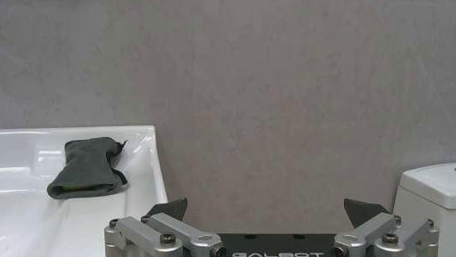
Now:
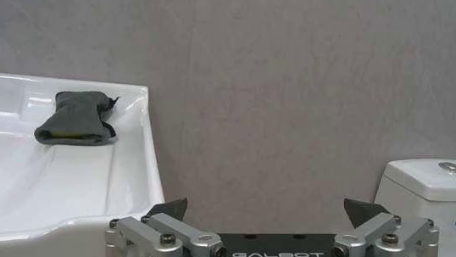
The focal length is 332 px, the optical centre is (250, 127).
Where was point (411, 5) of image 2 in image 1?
[408, 14]
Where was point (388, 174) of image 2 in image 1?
[404, 184]
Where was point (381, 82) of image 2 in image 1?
[387, 93]
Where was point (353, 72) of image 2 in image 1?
[357, 87]
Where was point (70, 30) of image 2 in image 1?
[74, 80]
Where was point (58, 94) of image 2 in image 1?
[66, 144]
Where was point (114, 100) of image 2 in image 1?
[122, 144]
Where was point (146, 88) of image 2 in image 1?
[153, 127]
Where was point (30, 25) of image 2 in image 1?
[35, 79]
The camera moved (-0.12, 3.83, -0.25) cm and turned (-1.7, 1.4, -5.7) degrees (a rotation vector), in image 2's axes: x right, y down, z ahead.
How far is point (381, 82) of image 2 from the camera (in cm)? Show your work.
Same point in image 1: (387, 93)
Lens distortion: small
Corrected for the turn = (387, 93) rotated by (1.7, -1.4, 5.7) degrees = (381, 97)
Parallax in y = 97 - 82 = 15 px
Pixels from centre = 97 - 127 = -30 px
Depth = (focal length * move down - pixels from centre * move ahead) / parallax = (332 * 3.83 - (-30) * (-0.25)) / 15 = (1271.56 - 7.5) / 15 = 1264.06 / 15 = 84.3 cm
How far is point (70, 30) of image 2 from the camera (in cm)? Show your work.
Same point in image 1: (74, 80)
Lens distortion: small
Corrected for the turn = (74, 80) rotated by (1.7, -1.4, 5.7) degrees = (69, 51)
Parallax in y = 51 - 30 = 21 px
Pixels from centre = 51 - 127 = -76 px
Depth = (focal length * move down - pixels from centre * move ahead) / parallax = (332 * 3.83 - (-76) * (-0.25)) / 21 = (1271.56 - 19) / 21 = 1252.56 / 21 = 59.6 cm
